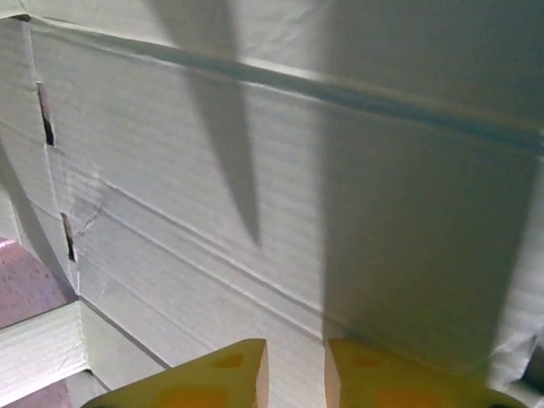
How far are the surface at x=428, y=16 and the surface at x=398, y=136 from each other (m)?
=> 0.018 meters.
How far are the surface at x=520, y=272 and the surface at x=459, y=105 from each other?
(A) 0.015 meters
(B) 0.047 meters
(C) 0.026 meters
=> (C)
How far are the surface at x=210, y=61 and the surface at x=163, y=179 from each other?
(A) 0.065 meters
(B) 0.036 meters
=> (B)
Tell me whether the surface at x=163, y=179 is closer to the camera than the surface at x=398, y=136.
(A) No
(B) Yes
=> (A)
